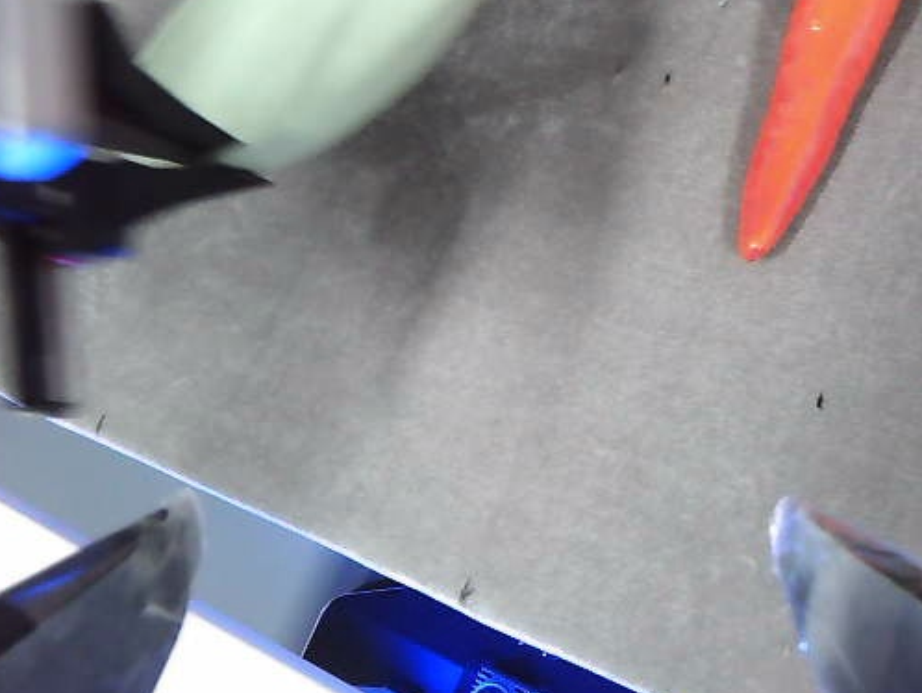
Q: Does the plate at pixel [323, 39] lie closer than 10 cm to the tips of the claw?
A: no
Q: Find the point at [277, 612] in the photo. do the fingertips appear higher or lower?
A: higher
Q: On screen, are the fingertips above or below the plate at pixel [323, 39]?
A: below
